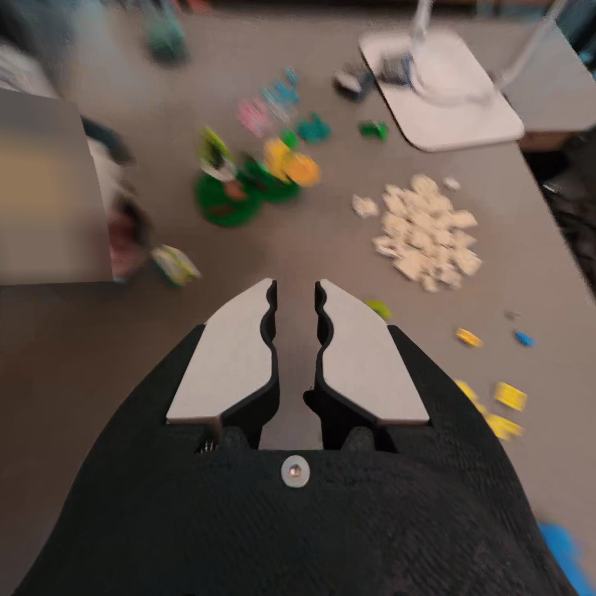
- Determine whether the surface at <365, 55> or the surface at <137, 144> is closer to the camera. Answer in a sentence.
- Of the surface at <365, 55> and the surface at <137, 144>, the one in front from the camera's view is the surface at <137, 144>.
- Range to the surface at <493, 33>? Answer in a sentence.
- The surface at <493, 33> has a depth from the camera of 408mm.
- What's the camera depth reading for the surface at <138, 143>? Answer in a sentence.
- The z-distance from the camera to the surface at <138, 143> is 296mm.
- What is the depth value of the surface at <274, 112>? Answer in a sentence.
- The surface at <274, 112> sits 323mm from the camera.
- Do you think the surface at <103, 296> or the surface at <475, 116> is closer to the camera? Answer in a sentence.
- In this photo, of the surface at <103, 296> and the surface at <475, 116>, the one closer to the camera is the surface at <103, 296>.
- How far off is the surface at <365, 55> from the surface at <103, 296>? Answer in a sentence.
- The estimated distance from the surface at <365, 55> to the surface at <103, 296> is 470mm.
